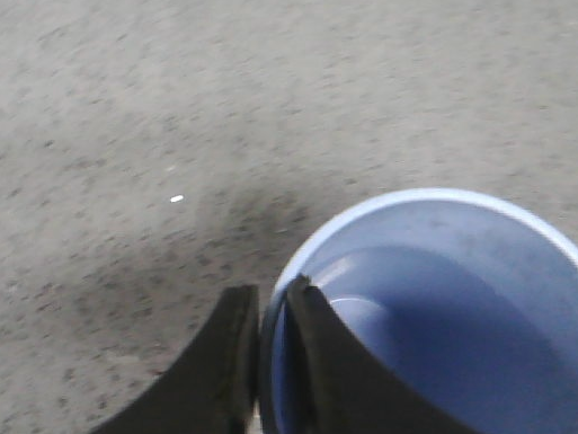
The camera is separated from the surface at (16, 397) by 0.22 meters.
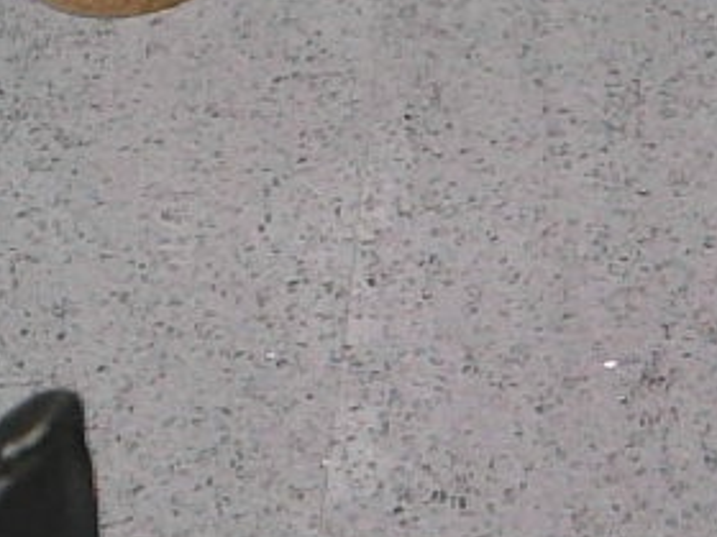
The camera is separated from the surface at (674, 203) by 0.36 meters.
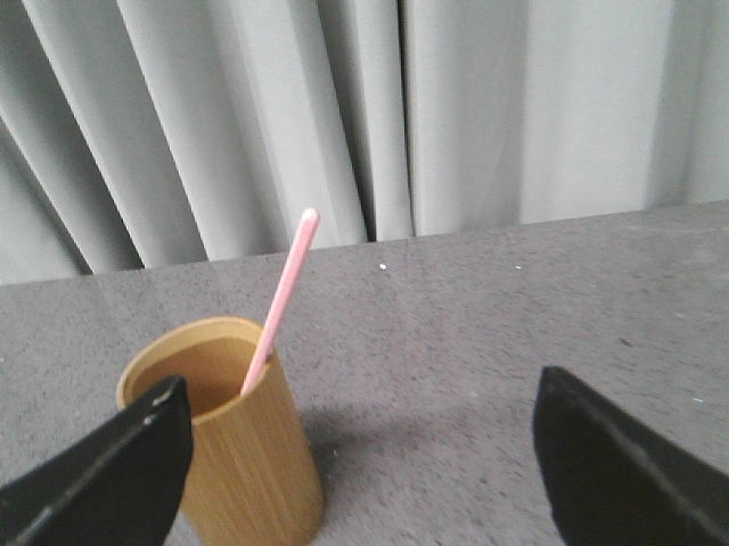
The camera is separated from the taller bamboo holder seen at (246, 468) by 0.28 meters.
